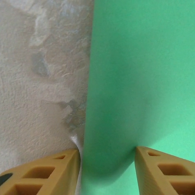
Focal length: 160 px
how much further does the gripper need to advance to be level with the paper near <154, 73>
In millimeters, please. Around 12 mm to go.
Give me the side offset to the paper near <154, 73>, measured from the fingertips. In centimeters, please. Probably 2.6 cm to the right.
